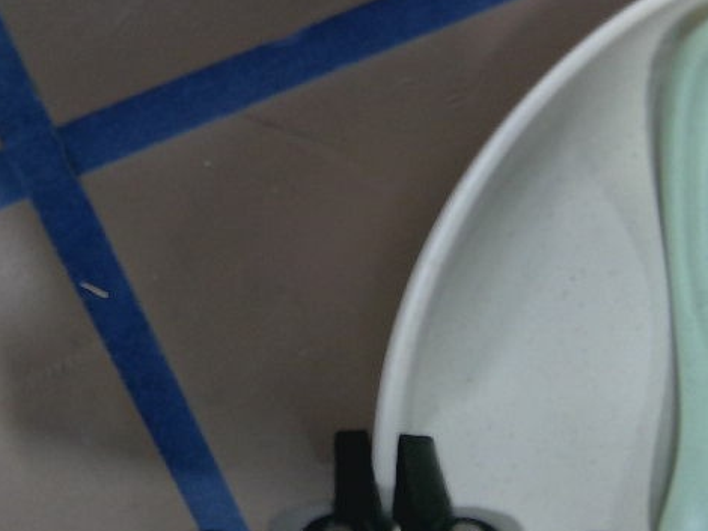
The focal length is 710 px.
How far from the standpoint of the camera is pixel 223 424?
169mm

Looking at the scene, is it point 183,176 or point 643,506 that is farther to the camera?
point 643,506

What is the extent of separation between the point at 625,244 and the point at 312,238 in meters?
0.083

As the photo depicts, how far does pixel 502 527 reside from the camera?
0.381ft

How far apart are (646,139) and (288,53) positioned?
0.091m

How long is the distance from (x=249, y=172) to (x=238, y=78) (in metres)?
0.020

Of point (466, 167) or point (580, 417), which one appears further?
point (580, 417)

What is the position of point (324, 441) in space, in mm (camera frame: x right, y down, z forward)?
(-8, 45, 180)

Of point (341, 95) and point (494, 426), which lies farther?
point (494, 426)

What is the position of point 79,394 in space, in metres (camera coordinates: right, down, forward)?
(-0.062, 0.029, 0.158)

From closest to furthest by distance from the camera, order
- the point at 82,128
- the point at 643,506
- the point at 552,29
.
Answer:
the point at 82,128
the point at 552,29
the point at 643,506

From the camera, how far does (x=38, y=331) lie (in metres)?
0.151

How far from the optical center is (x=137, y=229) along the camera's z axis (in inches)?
5.91

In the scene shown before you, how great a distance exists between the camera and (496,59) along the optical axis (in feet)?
0.531

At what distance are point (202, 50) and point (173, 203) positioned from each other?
3.3 cm

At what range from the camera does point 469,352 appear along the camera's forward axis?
6.92 inches

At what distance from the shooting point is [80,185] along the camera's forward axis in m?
0.145

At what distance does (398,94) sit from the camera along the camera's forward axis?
0.156 metres

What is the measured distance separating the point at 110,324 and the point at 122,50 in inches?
2.34

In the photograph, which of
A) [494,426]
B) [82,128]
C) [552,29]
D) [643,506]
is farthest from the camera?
[643,506]

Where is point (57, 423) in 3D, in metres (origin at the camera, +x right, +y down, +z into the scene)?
(-0.067, 0.036, 0.158)

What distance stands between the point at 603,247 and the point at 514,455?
59mm

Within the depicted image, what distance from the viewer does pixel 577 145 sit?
17.0cm
